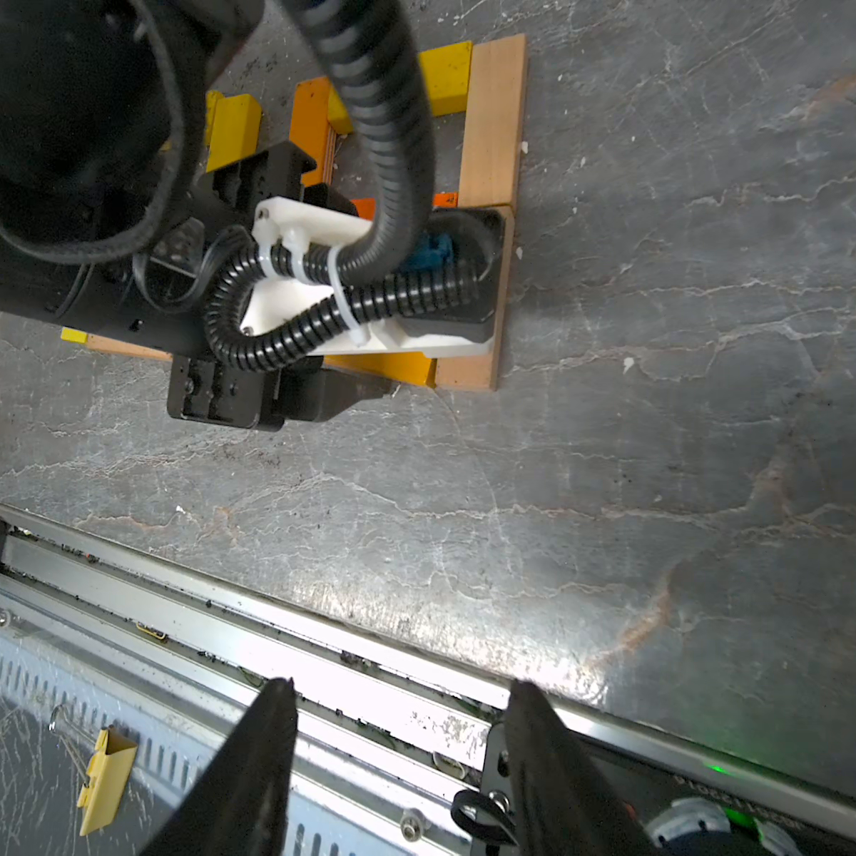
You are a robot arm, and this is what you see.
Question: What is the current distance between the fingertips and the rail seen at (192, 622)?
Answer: roughly 10.5 inches

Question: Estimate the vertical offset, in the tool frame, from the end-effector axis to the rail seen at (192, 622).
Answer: down: 6.2 inches

